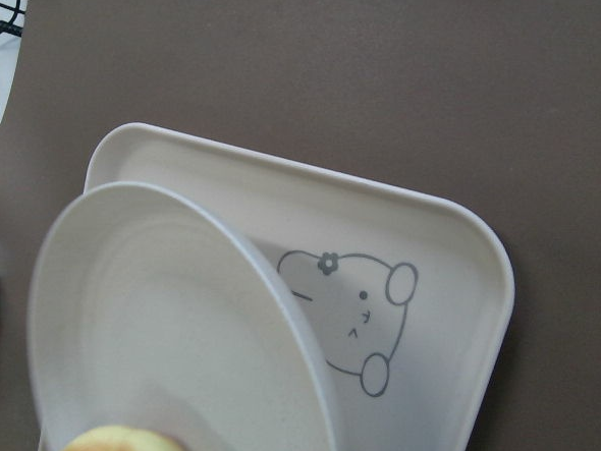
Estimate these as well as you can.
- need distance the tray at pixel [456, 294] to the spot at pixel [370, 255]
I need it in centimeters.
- 3.8cm
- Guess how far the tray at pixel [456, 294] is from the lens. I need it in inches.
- 7.2in
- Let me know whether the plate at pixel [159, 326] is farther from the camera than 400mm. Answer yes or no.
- no
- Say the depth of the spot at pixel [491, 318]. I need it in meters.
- 0.178m
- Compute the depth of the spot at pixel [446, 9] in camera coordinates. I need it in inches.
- 7.3in
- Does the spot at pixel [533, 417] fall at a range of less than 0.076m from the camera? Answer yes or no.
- no
